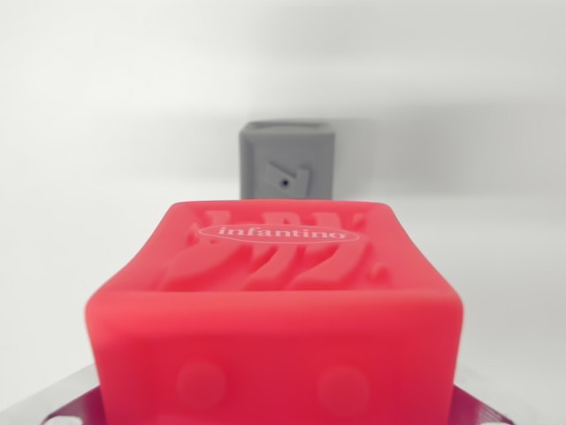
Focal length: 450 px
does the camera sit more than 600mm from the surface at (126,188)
No
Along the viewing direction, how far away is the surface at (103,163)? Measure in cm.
30.5
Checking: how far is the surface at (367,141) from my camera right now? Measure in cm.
29.8
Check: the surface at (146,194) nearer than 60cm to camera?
Yes
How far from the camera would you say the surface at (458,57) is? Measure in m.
0.282
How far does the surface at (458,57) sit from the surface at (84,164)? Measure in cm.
25.4
